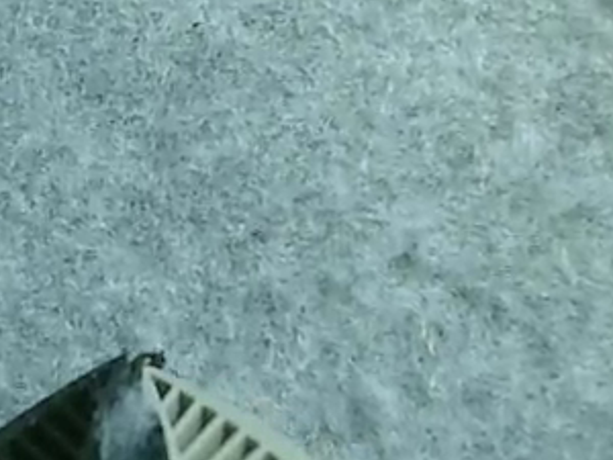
The depth at point (278, 84) is 18.2 cm.
Of point (60, 95) and point (182, 391), the camera is farther from point (60, 95).
The camera is separated from point (489, 244) by 17.8 cm.
In this image, the depth of point (511, 393) is roughly 17.3 cm.
The distance between the lens and point (440, 346) is 17.3 cm.
Point (436, 158) is at a depth of 18.1 cm.
